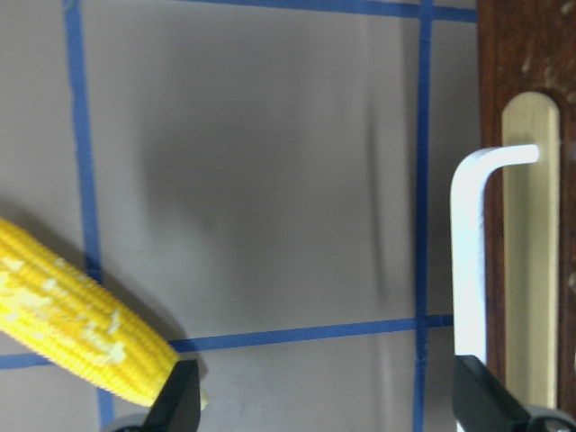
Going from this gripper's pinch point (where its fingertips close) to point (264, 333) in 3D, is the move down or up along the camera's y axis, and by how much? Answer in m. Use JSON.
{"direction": "down", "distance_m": 0.031}

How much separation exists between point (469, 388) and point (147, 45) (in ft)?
0.88

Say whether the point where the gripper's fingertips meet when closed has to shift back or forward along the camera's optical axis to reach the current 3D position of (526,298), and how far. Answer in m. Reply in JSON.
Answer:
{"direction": "forward", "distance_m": 0.027}

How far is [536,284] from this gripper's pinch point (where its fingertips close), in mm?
101

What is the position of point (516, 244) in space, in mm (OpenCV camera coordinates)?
(102, 12, 189)

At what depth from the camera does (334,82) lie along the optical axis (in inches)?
12.09

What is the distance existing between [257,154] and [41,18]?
0.16m

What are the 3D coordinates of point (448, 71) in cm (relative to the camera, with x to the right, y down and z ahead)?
(12.4, -11.4, 32.6)

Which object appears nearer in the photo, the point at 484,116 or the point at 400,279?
the point at 484,116

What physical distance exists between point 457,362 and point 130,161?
234mm

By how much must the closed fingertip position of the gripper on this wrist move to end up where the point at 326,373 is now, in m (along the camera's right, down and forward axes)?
(0.016, 0.068, 0.176)

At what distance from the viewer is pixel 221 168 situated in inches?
11.69

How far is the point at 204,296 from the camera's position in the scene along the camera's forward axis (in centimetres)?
30.6

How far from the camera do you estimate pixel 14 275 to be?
9.40 inches

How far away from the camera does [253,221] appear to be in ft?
1.01

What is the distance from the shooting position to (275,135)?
0.30 metres

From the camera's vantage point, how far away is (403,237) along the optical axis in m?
0.34

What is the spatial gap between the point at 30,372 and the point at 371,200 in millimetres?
273

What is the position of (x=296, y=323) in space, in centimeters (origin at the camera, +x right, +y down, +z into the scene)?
(0.5, 8.2, 32.5)

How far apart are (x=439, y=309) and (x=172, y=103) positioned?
0.871ft

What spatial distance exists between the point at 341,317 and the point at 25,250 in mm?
223

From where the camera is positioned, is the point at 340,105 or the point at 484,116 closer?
the point at 484,116

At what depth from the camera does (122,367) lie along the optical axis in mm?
265

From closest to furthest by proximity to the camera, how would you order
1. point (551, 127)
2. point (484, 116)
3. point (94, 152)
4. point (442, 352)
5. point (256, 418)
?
1. point (551, 127)
2. point (484, 116)
3. point (94, 152)
4. point (256, 418)
5. point (442, 352)

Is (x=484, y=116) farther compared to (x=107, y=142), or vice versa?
(x=107, y=142)

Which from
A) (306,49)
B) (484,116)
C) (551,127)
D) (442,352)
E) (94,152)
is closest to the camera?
(551,127)

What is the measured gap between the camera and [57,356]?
25.3 centimetres
